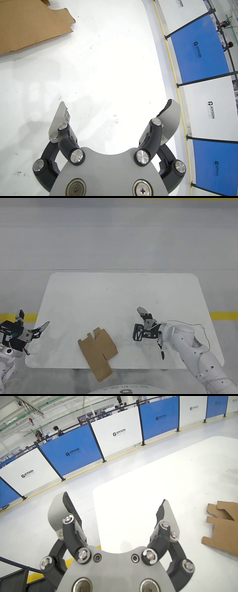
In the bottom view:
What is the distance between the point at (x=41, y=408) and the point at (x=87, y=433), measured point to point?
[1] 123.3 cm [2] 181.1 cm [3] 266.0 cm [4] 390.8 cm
[4]
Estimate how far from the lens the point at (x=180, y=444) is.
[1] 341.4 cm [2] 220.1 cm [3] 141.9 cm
[2]
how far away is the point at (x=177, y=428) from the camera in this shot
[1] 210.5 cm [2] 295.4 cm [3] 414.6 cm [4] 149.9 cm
[2]
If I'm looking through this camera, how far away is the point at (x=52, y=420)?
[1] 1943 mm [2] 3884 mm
[2]
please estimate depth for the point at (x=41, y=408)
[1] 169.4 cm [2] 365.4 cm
[2]
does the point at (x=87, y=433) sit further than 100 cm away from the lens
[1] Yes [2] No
[1]
